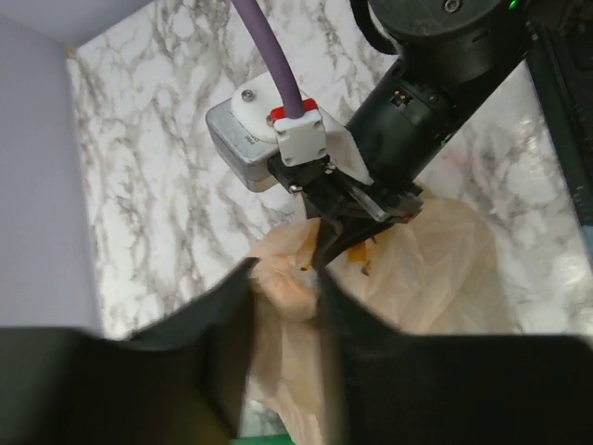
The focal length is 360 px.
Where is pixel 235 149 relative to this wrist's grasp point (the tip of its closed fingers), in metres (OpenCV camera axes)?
(-0.021, -0.052, 0.006)

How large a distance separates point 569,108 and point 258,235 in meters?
0.396

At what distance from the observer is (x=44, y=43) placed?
2.230 ft

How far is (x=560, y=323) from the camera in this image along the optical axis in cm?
37.6

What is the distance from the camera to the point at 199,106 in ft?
1.878

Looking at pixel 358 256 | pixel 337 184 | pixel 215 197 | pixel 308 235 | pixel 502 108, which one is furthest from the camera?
pixel 215 197

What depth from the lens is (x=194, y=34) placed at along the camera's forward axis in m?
0.584

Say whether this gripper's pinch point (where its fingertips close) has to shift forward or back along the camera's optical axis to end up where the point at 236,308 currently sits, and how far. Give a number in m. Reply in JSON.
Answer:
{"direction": "back", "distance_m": 0.055}

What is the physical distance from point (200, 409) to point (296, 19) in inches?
21.93

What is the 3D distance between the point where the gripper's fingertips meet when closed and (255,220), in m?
0.379

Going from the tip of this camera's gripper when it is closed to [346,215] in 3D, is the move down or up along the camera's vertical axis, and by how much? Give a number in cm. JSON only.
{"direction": "up", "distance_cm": 2.6}

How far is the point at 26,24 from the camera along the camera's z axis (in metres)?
0.652

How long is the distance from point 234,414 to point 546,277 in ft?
1.329

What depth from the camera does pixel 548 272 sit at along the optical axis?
382mm

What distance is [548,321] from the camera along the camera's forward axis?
38.0 centimetres

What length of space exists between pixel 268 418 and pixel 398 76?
469mm

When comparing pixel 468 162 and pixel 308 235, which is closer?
pixel 308 235

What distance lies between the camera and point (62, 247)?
61.1 cm

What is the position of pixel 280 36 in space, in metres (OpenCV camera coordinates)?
(-0.027, -0.276, 0.522)

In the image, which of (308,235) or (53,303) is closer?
(308,235)

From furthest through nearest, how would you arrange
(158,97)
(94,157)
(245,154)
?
1. (94,157)
2. (158,97)
3. (245,154)

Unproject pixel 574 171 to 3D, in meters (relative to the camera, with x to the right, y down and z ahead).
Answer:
(0.291, -0.059, 0.379)

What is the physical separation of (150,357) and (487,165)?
444 millimetres

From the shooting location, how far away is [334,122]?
162 mm

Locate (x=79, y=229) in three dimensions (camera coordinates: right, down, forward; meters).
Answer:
(-0.396, 0.005, 0.647)

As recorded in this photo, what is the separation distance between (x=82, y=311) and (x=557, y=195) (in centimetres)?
71.1

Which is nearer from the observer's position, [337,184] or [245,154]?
[245,154]
